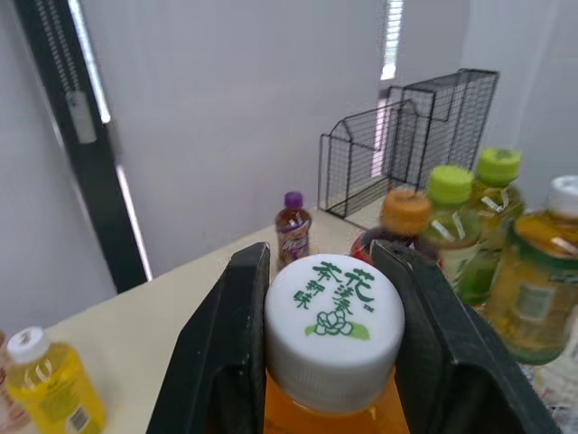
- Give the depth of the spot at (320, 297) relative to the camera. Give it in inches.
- 3.0in
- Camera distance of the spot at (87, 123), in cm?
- 57.5cm
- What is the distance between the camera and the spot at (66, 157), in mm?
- 605mm
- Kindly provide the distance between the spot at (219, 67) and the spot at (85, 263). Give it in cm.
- 48.1cm
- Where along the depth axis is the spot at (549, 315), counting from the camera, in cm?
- 26.2cm
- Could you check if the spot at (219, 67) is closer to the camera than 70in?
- Yes
